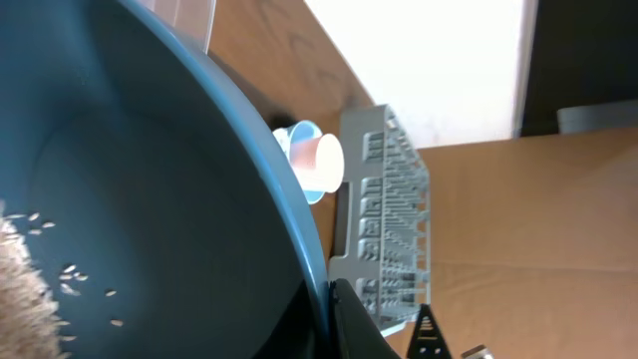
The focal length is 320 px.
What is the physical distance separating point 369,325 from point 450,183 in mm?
1173

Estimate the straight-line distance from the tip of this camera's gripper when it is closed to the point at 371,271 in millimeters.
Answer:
506

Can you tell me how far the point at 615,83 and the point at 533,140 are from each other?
0.939 ft

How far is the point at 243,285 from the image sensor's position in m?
0.128

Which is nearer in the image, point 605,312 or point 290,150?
point 290,150

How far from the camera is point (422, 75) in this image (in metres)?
0.798

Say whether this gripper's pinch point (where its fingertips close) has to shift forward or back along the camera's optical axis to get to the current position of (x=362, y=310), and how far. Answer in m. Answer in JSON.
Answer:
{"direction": "back", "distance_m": 0.024}

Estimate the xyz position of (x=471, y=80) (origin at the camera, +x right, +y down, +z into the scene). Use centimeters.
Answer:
(37.5, -25.1, 80.9)

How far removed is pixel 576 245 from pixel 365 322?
46.25 inches

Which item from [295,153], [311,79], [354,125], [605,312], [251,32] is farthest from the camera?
[605,312]

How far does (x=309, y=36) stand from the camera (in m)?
0.596

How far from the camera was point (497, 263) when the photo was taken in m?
1.030

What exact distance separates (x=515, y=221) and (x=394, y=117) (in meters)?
0.615

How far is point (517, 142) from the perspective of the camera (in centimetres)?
109.2

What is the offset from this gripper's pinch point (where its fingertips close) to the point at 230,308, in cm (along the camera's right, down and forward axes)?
(-3.6, 1.9, 3.7)

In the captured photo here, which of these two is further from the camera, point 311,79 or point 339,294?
point 311,79

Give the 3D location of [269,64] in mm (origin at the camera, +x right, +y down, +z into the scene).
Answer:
(-77, -172, 479)

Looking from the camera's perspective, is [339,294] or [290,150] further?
[290,150]

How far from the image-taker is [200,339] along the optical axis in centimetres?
13.8

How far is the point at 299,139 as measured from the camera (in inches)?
17.90

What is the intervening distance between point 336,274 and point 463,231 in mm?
669

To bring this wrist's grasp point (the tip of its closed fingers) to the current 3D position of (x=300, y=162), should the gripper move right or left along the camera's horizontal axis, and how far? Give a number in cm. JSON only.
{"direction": "left", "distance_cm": 2.6}

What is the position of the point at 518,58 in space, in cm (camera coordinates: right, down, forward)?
(44.3, -27.3, 72.0)

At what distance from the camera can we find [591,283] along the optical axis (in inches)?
36.13

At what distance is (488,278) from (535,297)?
133 mm

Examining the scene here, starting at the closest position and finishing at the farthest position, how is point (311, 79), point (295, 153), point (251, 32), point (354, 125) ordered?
point (295, 153), point (251, 32), point (311, 79), point (354, 125)

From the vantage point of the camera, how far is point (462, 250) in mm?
1081
